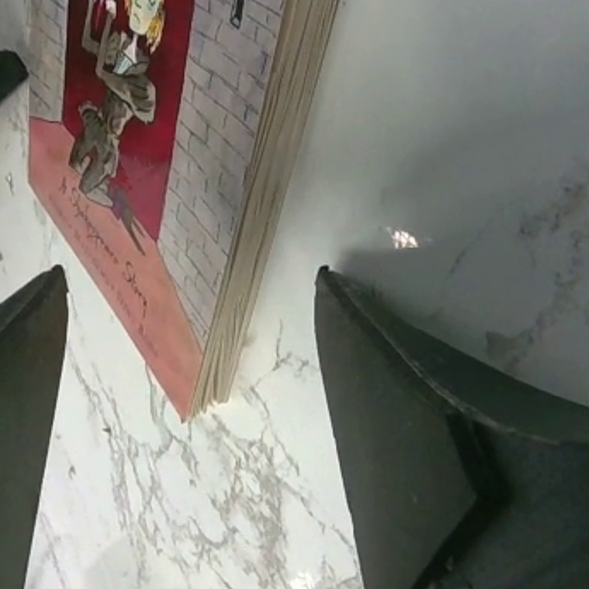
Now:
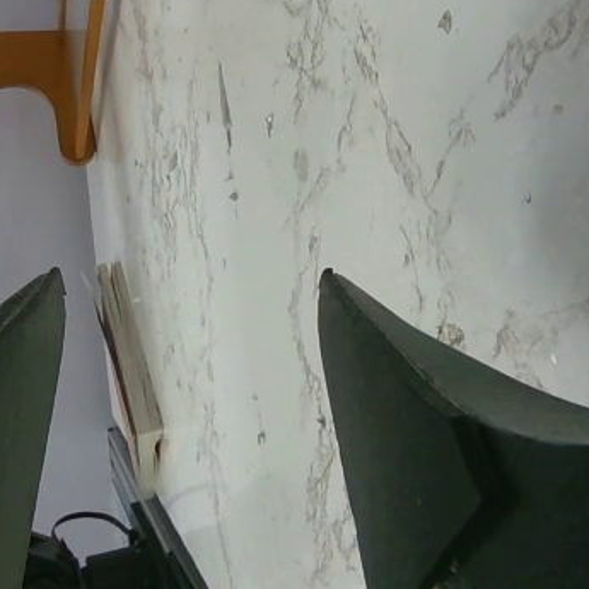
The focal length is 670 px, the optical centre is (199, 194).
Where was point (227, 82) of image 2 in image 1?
out of view
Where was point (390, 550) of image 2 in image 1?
on the gripper
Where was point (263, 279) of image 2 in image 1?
hidden
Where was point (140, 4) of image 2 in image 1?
out of view
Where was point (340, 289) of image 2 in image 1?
on the gripper
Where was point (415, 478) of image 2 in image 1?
on the gripper
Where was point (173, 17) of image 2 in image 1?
out of view
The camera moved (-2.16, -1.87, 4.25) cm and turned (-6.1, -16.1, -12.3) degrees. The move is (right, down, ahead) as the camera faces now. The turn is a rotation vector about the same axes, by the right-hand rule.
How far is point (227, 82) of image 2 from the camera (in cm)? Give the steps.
In image 1: out of view, so can't triangulate
Estimated depth ≈ 32.3 cm
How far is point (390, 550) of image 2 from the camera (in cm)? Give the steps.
In image 1: it moves with the camera, so can't triangulate
Estimated depth ≈ 9.6 cm
